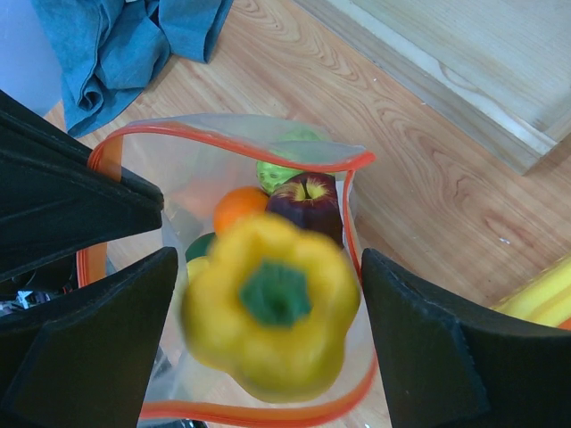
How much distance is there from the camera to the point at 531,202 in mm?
328

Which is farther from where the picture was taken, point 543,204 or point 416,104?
point 416,104

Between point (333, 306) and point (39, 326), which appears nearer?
point (39, 326)

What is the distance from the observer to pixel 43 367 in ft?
0.219

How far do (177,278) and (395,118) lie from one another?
315 mm

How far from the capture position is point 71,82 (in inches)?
19.48

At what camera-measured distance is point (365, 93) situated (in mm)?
403

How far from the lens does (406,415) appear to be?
97mm

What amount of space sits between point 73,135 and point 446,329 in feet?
1.912

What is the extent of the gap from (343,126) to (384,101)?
0.053 meters

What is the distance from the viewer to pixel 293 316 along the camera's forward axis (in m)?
0.131

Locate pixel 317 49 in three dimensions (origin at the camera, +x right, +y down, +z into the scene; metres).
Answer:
(0.043, -0.205, 0.436)

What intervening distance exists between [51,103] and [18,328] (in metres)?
0.641

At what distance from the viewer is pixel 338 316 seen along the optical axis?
0.126 metres

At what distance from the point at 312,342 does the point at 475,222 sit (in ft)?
0.922

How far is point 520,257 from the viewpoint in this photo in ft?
1.048

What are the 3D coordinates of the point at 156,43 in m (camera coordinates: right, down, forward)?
(-0.171, -0.229, 0.467)

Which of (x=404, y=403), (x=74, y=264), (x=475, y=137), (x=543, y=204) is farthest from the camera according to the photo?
(x=74, y=264)

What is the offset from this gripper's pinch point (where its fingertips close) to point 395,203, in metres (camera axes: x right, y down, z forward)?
(0.125, -0.028, 0.215)

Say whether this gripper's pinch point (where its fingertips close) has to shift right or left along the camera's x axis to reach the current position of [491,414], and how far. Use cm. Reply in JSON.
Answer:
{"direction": "right", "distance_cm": 4.5}

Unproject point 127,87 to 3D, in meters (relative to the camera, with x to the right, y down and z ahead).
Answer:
(-0.221, -0.176, 0.489)

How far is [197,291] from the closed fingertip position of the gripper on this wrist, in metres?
0.033

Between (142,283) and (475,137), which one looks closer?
(142,283)

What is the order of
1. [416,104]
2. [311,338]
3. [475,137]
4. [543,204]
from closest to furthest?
[311,338] → [543,204] → [475,137] → [416,104]

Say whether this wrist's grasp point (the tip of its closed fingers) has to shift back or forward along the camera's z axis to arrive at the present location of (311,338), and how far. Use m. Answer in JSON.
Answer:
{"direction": "back", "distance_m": 0.025}

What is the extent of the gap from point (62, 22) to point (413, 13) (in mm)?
443

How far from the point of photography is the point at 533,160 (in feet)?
0.988
